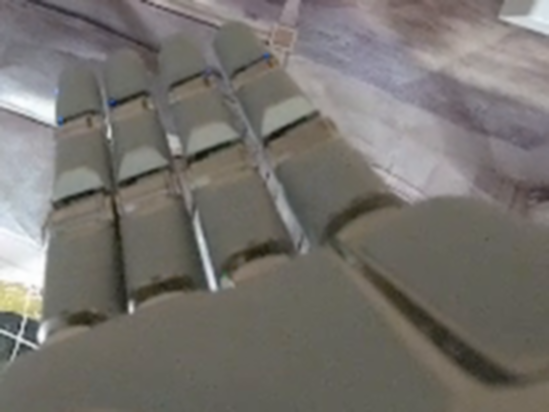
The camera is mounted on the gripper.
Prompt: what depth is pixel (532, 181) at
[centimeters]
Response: 72.4

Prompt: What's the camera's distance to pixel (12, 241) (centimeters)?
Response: 68.8

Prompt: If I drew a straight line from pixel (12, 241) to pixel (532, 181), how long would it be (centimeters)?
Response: 59.1

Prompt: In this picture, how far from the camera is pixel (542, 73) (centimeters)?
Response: 70.5

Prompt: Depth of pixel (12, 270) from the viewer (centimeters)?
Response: 70.4

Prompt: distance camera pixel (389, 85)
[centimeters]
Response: 69.8

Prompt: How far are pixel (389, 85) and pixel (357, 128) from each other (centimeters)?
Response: 5.3

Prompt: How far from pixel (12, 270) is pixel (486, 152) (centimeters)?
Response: 56.5

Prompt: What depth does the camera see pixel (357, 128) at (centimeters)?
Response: 70.4

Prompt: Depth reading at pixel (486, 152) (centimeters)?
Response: 71.6

